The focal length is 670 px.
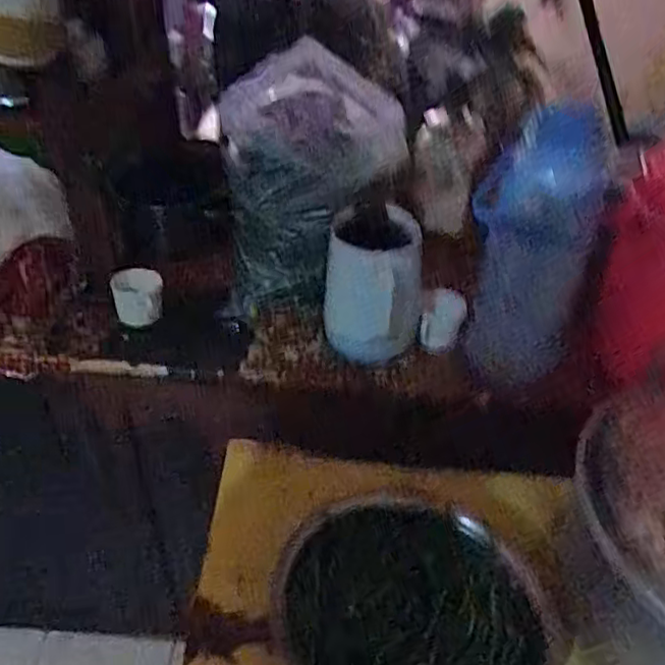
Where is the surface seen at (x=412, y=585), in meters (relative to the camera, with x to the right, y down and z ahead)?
(0.088, 0.276, 0.735)

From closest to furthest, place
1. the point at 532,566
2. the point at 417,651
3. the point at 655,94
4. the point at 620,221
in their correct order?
the point at 417,651, the point at 532,566, the point at 620,221, the point at 655,94

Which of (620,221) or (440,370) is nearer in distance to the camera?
(620,221)

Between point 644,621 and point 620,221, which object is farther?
point 620,221

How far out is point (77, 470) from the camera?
1172 mm

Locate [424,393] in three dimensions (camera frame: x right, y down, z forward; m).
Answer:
(0.140, 0.093, 1.027)

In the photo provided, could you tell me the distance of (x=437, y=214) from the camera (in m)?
1.240

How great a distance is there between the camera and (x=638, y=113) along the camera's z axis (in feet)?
4.228

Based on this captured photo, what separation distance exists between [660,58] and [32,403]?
1.213 metres

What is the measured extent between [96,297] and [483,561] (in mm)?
711

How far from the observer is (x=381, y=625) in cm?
71.7

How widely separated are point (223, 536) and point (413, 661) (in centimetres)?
36.1

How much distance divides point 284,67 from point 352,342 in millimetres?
403

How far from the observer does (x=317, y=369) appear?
101.7 centimetres

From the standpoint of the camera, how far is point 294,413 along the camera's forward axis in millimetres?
1055

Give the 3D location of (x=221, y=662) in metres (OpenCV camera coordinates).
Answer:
(-0.125, 0.372, 0.757)

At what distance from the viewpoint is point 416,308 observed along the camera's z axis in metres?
0.957

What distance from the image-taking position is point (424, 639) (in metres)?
0.690

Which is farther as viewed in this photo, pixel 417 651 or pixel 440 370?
pixel 440 370

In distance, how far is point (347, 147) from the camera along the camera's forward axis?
99.6 cm

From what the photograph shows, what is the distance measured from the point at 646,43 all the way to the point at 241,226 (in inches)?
30.75

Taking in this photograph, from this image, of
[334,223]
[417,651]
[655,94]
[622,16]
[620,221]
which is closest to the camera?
[417,651]

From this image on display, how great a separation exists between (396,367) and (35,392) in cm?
54.6
